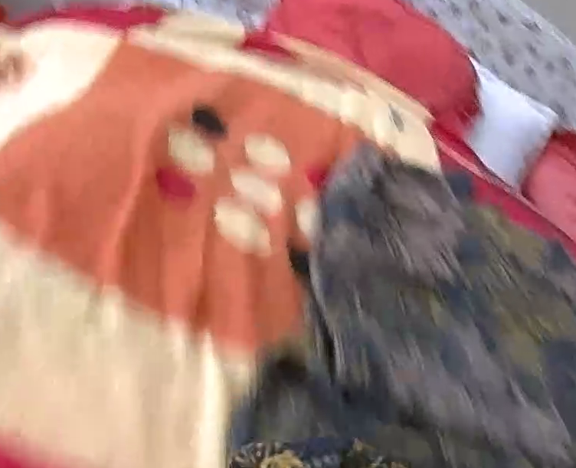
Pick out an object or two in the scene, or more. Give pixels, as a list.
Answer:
- patterned garment (480, 315)

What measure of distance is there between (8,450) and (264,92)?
328mm

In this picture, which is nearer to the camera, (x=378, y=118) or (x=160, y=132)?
(x=160, y=132)

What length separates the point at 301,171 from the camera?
0.343 metres

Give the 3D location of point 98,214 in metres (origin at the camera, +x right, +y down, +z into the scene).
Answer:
(-0.096, -0.014, 0.226)

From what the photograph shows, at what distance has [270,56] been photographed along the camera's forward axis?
497 millimetres

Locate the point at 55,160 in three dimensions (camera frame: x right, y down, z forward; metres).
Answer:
(-0.128, -0.047, 0.238)

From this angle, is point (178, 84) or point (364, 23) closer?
point (178, 84)

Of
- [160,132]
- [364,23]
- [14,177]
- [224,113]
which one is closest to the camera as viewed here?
[14,177]

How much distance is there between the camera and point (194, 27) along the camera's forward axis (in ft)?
1.574

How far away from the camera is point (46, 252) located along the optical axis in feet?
0.646

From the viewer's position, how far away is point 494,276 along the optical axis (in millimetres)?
341

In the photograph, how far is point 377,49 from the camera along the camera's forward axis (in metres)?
0.764

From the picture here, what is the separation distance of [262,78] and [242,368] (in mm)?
278

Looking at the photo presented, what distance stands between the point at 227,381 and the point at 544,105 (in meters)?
1.057

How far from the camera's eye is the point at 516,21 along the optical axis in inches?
36.29

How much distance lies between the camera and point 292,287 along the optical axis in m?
0.269

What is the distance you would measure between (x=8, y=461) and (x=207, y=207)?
0.181 m
